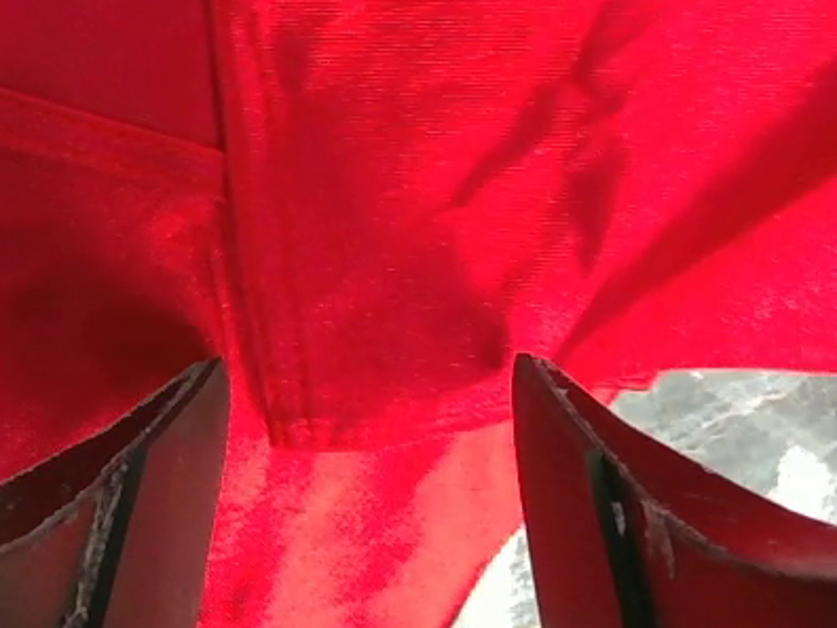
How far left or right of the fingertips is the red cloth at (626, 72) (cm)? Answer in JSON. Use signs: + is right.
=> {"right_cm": 5.0}
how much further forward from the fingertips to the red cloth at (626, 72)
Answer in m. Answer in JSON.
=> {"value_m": 0.051}
